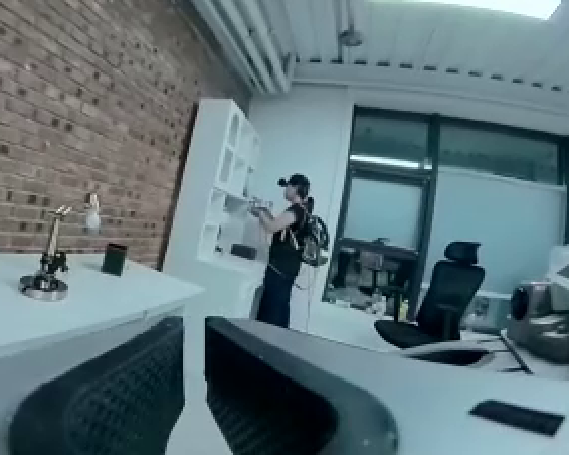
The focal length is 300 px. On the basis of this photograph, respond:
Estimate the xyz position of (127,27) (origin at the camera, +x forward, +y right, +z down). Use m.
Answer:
(1.214, -0.769, -1.044)

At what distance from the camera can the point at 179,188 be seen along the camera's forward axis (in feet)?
7.117

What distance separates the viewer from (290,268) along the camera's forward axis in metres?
2.637

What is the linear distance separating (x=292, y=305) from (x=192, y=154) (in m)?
1.806

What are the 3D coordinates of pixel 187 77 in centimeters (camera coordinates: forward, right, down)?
(191.8, -65.0, -107.0)

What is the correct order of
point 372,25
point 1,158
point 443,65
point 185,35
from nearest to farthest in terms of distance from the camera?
1. point 1,158
2. point 185,35
3. point 372,25
4. point 443,65

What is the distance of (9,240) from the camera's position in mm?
887

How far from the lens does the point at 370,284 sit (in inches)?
132.53

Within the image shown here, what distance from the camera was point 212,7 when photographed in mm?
1739

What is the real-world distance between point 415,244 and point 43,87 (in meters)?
3.462

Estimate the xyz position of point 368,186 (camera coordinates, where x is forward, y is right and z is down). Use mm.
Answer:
(3363, 917, -424)

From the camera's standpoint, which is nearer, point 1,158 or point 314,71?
point 1,158

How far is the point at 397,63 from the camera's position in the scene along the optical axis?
294.6cm

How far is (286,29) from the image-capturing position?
8.293ft

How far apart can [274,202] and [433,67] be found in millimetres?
2172

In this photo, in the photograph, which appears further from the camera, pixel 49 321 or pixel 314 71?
pixel 314 71

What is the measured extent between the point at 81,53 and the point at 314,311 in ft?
9.497

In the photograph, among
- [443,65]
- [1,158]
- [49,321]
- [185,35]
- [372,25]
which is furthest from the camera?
[443,65]

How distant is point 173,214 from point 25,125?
54.05 inches

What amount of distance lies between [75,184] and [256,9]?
1.666m

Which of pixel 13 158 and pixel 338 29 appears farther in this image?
pixel 338 29

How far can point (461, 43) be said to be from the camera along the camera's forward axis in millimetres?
2420

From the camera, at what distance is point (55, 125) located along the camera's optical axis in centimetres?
97.5
